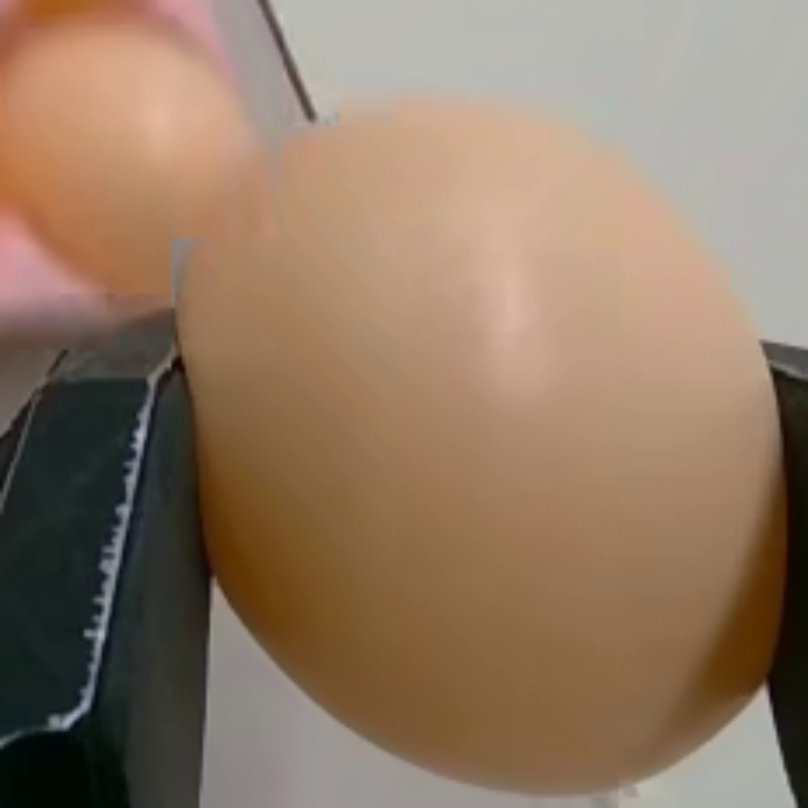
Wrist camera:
Tell me the width of the egg in the real world. Use mm. Return JSON.
=> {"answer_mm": 36}
